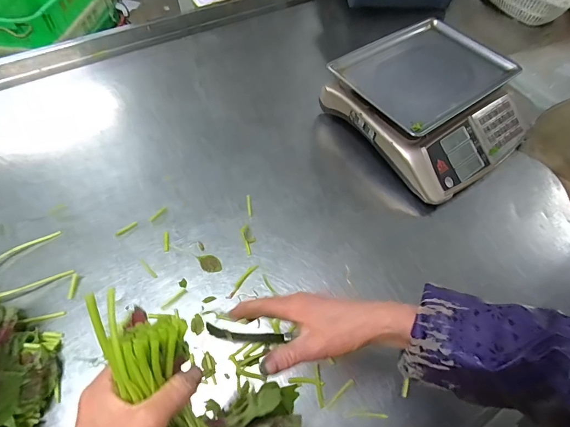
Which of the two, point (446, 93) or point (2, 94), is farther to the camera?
point (2, 94)

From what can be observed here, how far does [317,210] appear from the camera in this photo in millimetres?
619

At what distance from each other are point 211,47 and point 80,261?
59.8 cm

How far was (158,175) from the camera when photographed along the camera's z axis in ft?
2.17

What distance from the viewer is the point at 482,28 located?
1042 mm

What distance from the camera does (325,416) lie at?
1.492 ft

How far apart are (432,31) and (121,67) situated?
2.388 ft

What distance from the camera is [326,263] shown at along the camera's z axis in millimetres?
570

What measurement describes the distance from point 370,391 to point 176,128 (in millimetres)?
605

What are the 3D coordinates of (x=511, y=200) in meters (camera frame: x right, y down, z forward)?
(0.433, -0.024, 0.626)

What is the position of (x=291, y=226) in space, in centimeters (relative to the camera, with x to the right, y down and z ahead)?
(1.1, 2.4, 60.3)

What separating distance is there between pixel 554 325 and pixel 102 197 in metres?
0.68

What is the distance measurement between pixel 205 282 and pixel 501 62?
723mm

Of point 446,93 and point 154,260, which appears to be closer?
point 154,260

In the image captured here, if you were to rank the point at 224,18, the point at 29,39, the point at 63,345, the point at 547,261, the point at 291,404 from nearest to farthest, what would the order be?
the point at 291,404 < the point at 63,345 < the point at 547,261 < the point at 224,18 < the point at 29,39

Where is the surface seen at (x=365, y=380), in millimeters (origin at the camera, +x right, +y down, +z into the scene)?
(113, 233, 474)

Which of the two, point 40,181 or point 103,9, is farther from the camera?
point 103,9

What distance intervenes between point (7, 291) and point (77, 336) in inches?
5.17

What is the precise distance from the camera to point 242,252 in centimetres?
58.0

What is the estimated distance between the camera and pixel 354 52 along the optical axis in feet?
2.51

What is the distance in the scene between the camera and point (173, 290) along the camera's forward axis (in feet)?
1.80

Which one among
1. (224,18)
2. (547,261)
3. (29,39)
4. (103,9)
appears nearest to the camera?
(547,261)

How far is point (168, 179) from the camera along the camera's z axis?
65.8 cm
